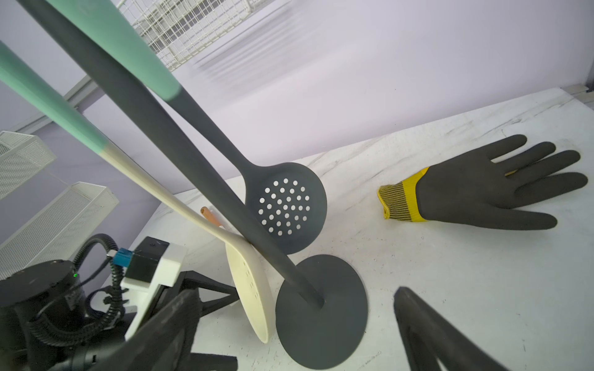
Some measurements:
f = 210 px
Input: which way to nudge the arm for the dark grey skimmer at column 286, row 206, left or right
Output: Left.
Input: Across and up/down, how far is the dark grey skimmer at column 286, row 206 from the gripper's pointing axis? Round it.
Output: Left by 0.01 meters; down by 0.05 meters.
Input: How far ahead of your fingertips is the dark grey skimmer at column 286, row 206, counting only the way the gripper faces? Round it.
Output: 0.15 meters.
